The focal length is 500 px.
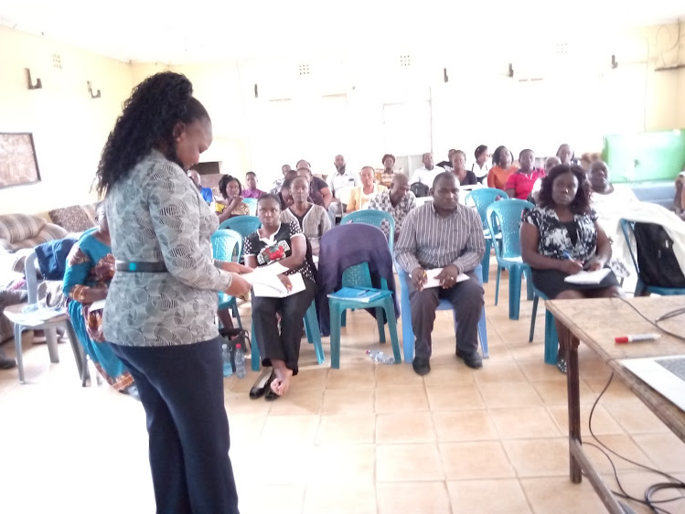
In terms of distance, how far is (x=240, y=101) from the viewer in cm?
869

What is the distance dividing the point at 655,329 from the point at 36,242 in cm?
565

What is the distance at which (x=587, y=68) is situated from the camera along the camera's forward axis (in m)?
8.11

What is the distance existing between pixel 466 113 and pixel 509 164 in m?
2.38

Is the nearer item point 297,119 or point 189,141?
point 189,141

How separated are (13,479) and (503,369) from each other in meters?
2.49

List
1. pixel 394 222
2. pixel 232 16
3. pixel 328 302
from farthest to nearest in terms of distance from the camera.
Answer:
pixel 232 16 > pixel 394 222 > pixel 328 302

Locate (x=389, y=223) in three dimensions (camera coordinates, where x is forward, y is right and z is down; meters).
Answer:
(3.89, 0.36, -0.26)

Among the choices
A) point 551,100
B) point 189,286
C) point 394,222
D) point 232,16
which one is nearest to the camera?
point 189,286

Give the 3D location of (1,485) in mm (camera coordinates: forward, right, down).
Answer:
(2172, -1484, 993)

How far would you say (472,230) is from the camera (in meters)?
3.05

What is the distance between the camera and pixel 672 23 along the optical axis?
7.87 m

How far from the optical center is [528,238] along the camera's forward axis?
297 centimetres

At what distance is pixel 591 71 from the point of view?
26.6 feet

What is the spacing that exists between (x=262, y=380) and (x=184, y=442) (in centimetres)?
142

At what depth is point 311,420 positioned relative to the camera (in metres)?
2.47

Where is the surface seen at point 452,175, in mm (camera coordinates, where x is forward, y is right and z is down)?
(3012, 661, -493)

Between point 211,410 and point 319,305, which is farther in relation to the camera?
point 319,305

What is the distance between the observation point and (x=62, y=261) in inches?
122

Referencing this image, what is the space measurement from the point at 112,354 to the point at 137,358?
1.65 m

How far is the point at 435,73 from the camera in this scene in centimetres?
836

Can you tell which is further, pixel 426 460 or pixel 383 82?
pixel 383 82

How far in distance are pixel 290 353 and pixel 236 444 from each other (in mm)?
645
